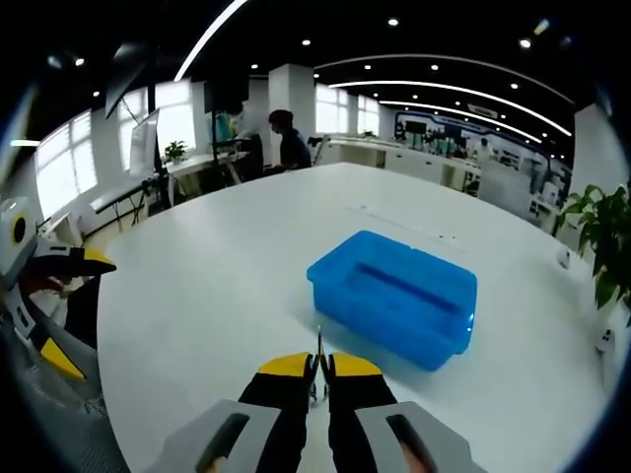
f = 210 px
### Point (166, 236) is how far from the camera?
Around 38.4 centimeters

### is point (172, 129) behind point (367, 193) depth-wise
Yes

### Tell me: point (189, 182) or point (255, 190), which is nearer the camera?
Point (255, 190)

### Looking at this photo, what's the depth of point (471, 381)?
Around 13.5 centimeters

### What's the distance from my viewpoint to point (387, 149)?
Around 238.7 centimeters

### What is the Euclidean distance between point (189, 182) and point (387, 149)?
Around 269.0 centimeters

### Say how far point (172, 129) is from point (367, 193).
Around 436.2 centimeters

